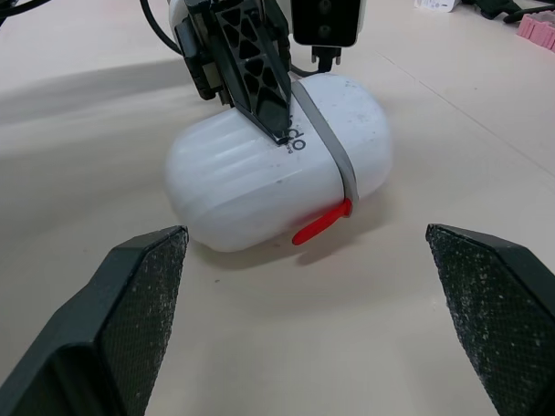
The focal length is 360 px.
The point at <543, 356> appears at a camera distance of 6.0 centimetres.
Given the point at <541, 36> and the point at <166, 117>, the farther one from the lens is the point at <541, 36>.
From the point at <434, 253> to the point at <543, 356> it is 4.4 centimetres.
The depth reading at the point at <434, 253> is 10.3 centimetres.
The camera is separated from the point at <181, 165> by 15.5 centimetres.
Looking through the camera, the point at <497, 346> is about 7.2 centimetres away.
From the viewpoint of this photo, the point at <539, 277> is 6.6 centimetres away.
